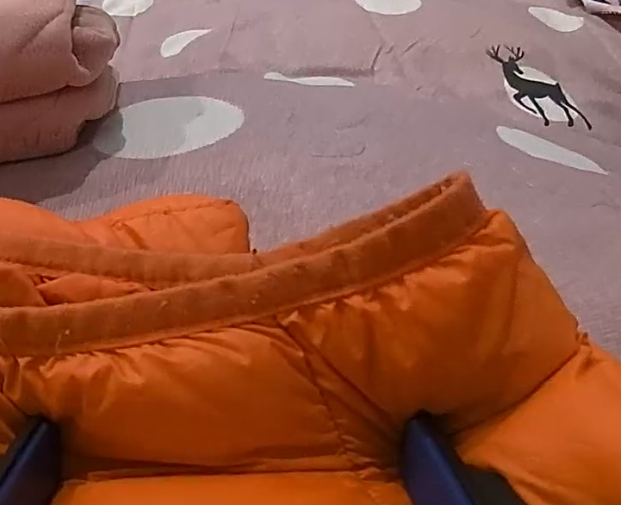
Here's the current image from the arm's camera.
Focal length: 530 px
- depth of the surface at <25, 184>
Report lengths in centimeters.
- 18.4 cm
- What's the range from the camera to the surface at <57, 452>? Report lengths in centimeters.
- 9.1 cm
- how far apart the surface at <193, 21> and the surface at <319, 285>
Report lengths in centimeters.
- 49.1 cm
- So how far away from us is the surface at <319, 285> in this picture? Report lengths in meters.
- 0.099 m
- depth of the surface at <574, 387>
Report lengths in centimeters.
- 10.0 cm
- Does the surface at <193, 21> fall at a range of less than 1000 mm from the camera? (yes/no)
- yes
